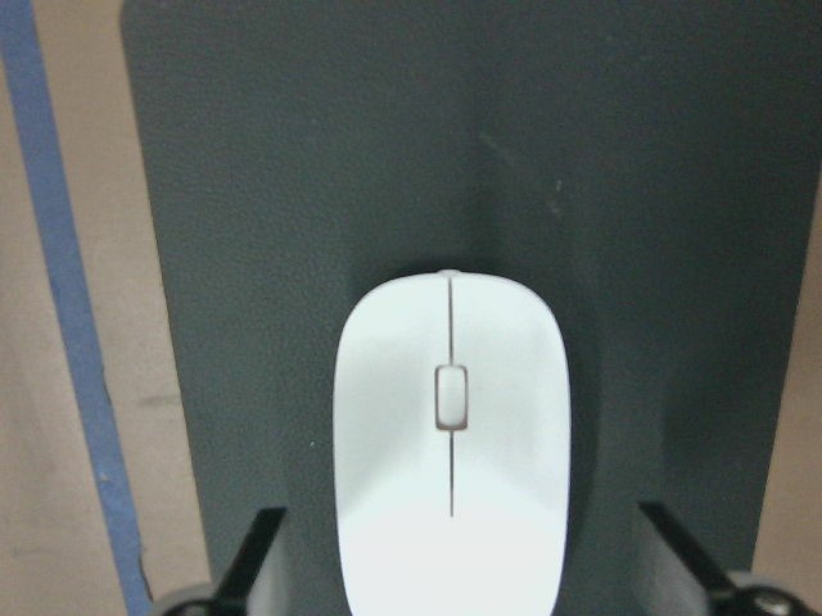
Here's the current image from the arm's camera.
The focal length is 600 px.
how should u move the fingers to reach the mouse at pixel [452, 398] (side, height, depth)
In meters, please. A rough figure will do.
0.00 meters left / 0.04 meters up / 0.01 meters back.
